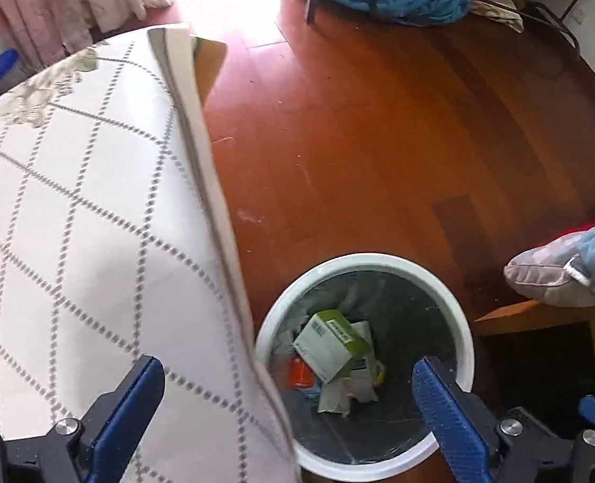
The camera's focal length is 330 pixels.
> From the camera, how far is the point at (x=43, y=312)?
14 cm
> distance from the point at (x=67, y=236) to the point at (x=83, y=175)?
4 cm
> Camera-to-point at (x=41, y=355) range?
14 cm
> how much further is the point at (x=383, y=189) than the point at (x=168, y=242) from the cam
52 cm
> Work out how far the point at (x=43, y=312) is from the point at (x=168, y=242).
9 cm
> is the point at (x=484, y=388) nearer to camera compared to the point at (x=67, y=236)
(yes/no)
no
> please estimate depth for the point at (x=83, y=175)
17 cm
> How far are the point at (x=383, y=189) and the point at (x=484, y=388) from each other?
49 cm
